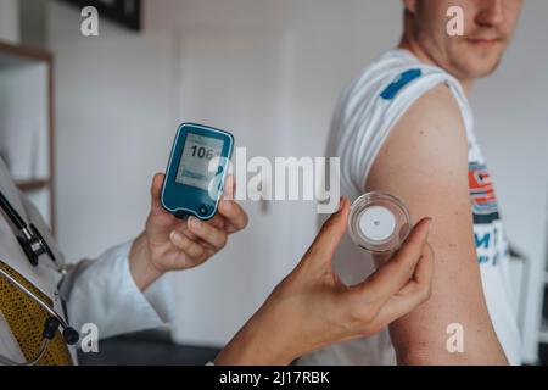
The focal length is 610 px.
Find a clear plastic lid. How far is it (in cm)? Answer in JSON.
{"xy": [379, 222], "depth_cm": 52.6}
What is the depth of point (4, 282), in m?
0.622
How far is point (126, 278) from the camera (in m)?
0.767
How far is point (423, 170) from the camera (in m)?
0.566
